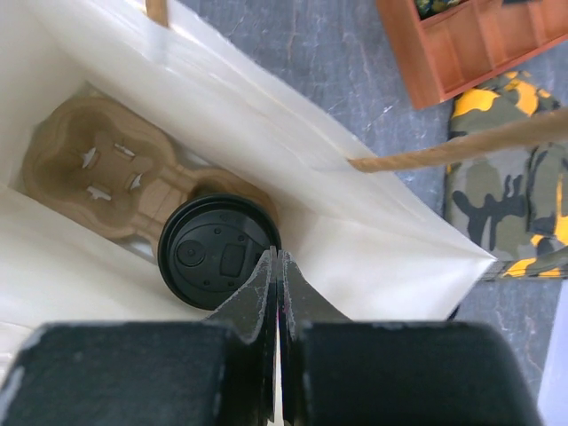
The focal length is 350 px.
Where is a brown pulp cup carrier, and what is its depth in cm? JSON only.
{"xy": [101, 166], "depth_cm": 32.1}
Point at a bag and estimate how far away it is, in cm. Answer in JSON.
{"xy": [369, 246], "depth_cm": 19.8}
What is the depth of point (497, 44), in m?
0.47
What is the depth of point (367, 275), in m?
0.19
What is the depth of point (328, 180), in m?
0.17
